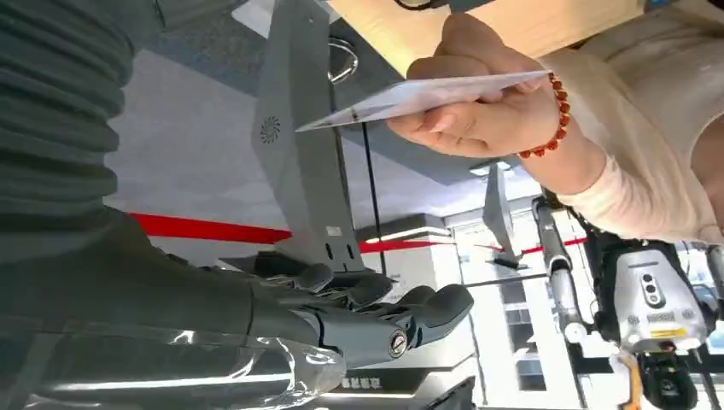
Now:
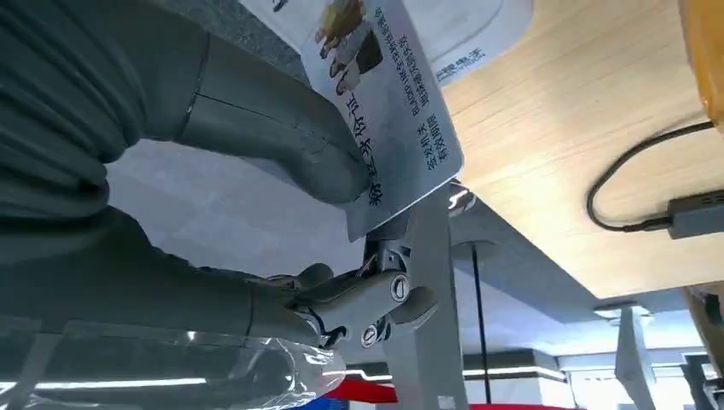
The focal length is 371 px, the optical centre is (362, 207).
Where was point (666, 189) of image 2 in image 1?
out of view
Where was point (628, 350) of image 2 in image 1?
[493, 199]
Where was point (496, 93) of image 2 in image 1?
out of view
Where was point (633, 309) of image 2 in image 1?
[498, 165]
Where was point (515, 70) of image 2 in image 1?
out of view
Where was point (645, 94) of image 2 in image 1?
out of view
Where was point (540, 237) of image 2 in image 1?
[360, 24]
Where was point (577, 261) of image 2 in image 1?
[398, 55]
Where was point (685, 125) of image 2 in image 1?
out of view
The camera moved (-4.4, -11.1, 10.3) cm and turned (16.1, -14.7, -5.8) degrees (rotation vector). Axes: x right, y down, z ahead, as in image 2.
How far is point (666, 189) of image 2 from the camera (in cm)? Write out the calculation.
In image 1: out of view, so can't triangulate
Depth by eye ≈ 28.3 cm
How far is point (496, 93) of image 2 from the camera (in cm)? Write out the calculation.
In image 1: out of view, so can't triangulate
Depth by eye ≈ 20.4 cm
